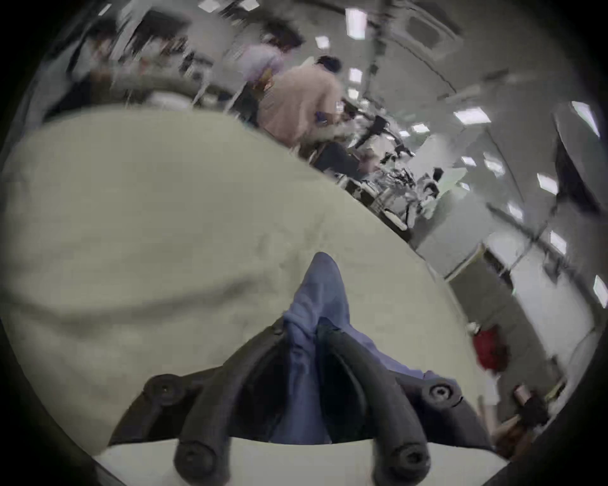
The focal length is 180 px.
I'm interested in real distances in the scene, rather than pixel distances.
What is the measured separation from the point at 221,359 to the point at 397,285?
0.445 meters

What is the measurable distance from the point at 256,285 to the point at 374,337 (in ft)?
0.670

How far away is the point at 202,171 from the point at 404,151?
13.118ft

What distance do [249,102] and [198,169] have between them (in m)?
1.358

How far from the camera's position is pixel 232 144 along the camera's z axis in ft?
1.756

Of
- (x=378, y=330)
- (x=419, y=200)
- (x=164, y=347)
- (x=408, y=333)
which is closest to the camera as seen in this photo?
(x=164, y=347)

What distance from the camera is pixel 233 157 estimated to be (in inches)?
17.72

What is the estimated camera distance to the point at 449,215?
2.449 meters

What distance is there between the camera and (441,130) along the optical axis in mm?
3787

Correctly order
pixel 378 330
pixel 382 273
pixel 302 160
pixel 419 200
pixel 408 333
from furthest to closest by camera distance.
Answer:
pixel 419 200, pixel 302 160, pixel 382 273, pixel 408 333, pixel 378 330

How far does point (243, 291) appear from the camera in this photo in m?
0.195

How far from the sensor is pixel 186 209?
0.227 meters

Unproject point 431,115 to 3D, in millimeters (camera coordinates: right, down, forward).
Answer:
(4727, -4774, 4477)

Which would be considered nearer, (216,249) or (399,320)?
(216,249)

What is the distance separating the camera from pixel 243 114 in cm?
125.3

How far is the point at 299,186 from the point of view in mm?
551

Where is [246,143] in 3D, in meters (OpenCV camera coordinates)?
(-0.229, -0.397, 0.619)

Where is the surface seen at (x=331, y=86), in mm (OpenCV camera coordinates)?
(188, -1116, 953)

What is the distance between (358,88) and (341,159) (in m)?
7.030

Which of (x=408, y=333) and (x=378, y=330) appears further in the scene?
(x=408, y=333)

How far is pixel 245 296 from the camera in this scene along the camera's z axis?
0.193 metres

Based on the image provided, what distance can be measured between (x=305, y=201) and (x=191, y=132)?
0.451m

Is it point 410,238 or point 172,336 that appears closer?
point 172,336
